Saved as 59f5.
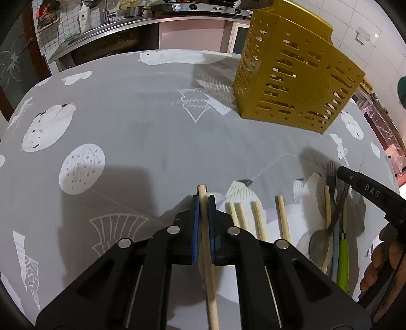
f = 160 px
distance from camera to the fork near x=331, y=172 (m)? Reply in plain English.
Estimated at 0.159 m.
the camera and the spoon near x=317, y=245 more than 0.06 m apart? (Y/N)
Y
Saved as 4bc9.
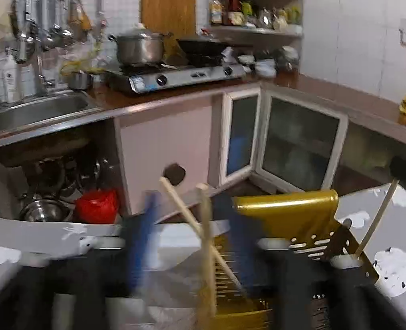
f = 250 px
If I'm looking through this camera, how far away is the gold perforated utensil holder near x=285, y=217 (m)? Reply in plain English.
Approximately 0.206 m.
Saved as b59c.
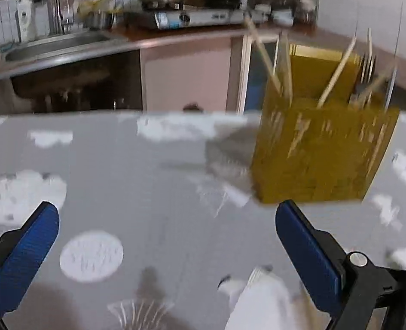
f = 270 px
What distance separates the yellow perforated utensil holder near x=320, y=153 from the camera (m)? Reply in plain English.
About 0.264 m.
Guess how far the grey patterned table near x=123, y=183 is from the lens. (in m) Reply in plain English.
0.311 m.
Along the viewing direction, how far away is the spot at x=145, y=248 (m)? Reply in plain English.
0.246 m or so.
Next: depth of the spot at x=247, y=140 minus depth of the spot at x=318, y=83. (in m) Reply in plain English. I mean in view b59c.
The gap is 0.107 m.
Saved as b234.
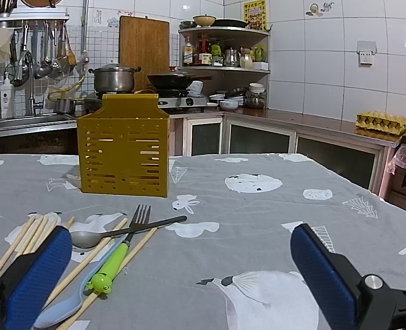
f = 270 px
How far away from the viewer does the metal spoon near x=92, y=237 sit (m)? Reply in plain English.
It's about 0.295 m away.
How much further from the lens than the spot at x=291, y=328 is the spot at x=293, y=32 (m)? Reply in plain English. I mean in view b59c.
Depth difference is 1.156 m.
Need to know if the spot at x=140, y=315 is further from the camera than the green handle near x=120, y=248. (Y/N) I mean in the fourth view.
N
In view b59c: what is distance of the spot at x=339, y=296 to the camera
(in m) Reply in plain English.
Roughly 0.066 m.
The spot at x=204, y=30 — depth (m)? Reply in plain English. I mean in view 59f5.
Roughly 0.818 m from the viewpoint.
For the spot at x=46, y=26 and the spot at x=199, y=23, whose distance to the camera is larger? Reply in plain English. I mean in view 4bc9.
The spot at x=199, y=23, I'd say.
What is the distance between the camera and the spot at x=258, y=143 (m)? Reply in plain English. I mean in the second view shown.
1.589 m.
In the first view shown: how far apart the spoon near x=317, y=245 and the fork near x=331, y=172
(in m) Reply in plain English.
That's roughly 0.103 m.
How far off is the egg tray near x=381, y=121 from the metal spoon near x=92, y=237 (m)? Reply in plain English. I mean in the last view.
Estimated: 1.518 m.
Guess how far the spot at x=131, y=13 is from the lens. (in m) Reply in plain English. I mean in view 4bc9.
1.251 m or so.
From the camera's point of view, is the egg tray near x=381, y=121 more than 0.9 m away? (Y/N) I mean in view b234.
Y
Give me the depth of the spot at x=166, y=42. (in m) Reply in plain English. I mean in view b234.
Estimated at 1.951 m.
